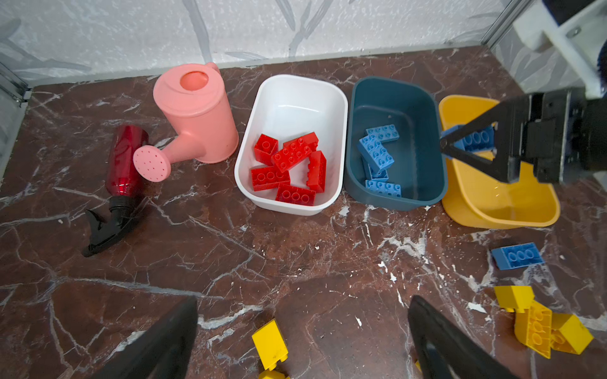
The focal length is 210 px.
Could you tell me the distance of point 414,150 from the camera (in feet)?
1.416

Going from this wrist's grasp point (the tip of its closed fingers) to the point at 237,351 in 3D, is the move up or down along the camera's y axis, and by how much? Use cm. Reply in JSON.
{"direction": "down", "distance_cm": 15.1}

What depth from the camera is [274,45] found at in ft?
1.699

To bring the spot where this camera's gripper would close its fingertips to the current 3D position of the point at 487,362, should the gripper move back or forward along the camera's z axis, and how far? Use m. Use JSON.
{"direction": "back", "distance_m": 0.035}

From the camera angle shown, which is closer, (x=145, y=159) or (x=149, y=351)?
(x=149, y=351)

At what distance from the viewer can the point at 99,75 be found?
461 millimetres

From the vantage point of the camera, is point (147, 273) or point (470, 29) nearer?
point (147, 273)

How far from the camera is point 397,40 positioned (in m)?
0.588

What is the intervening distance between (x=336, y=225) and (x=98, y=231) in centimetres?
35.9

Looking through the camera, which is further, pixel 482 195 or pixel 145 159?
pixel 482 195

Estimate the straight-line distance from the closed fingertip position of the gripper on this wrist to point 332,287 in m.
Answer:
0.250

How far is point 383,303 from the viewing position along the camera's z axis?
0.320 metres

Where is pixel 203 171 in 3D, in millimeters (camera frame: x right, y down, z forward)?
(-177, -29, 381)

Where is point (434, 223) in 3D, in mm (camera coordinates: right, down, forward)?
(236, 57, 378)

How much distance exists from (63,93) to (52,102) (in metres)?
0.025

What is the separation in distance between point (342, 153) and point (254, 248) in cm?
19.7

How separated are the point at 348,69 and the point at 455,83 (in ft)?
0.894

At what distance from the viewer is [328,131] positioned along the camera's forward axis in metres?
0.430

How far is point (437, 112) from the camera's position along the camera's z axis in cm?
39.4

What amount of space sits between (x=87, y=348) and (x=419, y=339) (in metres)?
0.395

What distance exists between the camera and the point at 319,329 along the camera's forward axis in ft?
0.985

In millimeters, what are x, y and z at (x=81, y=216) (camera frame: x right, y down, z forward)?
(-347, 41, 334)

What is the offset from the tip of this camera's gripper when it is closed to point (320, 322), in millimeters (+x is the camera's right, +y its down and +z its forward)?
(27, 128, 209)

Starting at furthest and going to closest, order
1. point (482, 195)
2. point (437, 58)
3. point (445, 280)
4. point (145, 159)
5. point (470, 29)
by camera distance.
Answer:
point (470, 29)
point (437, 58)
point (482, 195)
point (445, 280)
point (145, 159)

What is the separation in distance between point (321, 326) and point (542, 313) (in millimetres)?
329

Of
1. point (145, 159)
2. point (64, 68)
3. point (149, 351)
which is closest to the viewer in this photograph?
point (149, 351)

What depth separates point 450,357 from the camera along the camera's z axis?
68mm
